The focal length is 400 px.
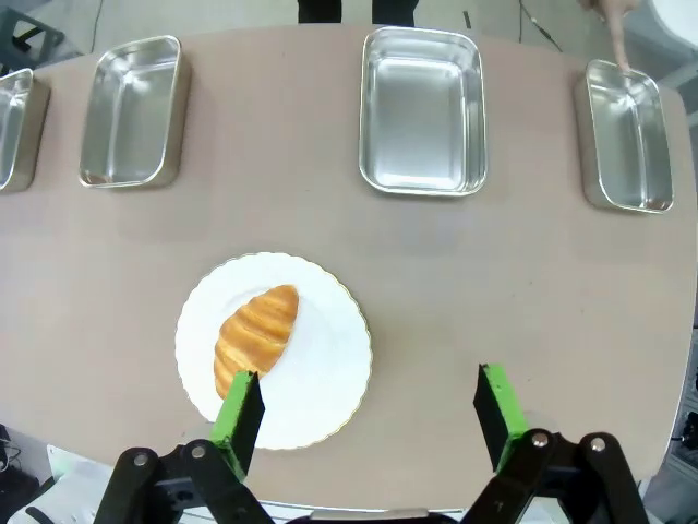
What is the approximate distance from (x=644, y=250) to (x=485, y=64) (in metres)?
0.311

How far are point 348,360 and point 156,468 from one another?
32.9 cm

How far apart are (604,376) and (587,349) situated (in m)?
0.049

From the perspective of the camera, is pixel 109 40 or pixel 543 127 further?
pixel 109 40

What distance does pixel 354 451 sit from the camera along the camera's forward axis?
42.7cm

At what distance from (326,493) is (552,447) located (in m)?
0.408

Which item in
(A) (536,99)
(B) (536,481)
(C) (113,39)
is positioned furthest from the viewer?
(C) (113,39)

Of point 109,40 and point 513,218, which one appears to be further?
point 109,40

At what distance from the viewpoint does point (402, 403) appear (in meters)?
0.424

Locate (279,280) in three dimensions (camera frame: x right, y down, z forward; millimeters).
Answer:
(-74, 10, 416)

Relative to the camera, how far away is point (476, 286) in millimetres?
419

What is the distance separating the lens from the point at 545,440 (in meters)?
0.100

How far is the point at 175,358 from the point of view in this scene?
432 mm

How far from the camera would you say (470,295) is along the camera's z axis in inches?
16.52

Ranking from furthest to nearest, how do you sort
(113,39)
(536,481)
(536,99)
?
(113,39)
(536,99)
(536,481)

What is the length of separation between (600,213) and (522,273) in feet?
0.438

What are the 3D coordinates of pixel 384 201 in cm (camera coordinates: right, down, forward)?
(3.9, -7.5, 42.2)

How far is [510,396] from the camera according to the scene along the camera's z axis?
0.404ft

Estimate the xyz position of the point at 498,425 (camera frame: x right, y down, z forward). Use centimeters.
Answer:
(5.0, 5.1, 11.7)

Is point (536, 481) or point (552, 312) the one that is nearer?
point (536, 481)

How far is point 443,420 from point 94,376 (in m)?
0.451

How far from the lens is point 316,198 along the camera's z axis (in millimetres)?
425

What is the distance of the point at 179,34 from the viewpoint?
1.350 metres
